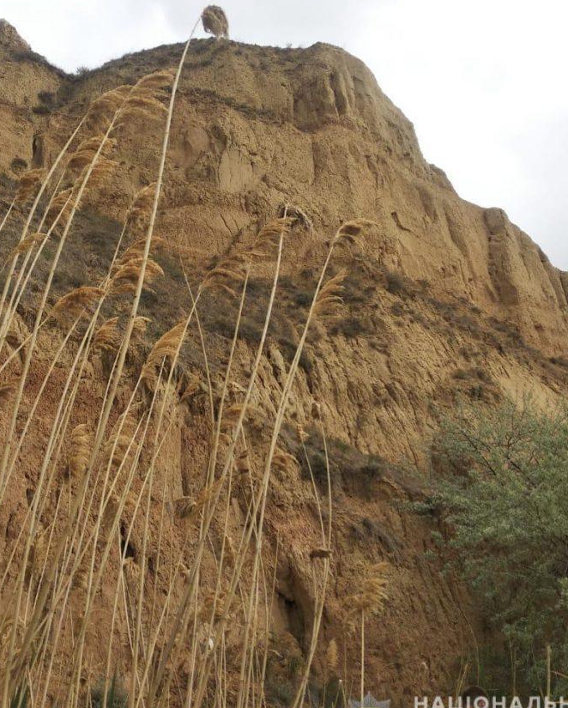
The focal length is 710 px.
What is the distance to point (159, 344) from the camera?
108 inches

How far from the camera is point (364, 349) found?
17.6 m

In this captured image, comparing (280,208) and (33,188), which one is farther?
(280,208)

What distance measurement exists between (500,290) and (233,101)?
1210cm

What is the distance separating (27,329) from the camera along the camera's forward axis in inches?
378

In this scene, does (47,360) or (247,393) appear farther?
(47,360)

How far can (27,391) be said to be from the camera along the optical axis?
28.6 ft

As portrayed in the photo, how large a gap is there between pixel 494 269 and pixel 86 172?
25.5 meters

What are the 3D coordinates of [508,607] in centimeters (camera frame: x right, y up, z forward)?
(338, -380, 1091)

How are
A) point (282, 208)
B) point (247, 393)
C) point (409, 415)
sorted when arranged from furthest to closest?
point (409, 415) > point (282, 208) > point (247, 393)

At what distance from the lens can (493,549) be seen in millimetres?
11862

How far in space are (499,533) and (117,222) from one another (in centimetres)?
1544

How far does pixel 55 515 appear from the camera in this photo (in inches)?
119

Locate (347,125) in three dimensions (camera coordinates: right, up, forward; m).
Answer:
(2.36, 8.56, 26.26)

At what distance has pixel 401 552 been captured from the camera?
466 inches

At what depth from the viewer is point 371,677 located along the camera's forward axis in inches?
379

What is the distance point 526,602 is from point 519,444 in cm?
430

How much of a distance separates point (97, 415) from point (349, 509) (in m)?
4.81

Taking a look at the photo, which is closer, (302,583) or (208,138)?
(302,583)

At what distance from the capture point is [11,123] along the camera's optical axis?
959 inches

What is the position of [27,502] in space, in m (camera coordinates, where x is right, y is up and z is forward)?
(-2.88, -1.66, 8.03)

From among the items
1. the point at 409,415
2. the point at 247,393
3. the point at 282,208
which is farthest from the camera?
the point at 409,415

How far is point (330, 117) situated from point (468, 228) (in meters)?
6.71
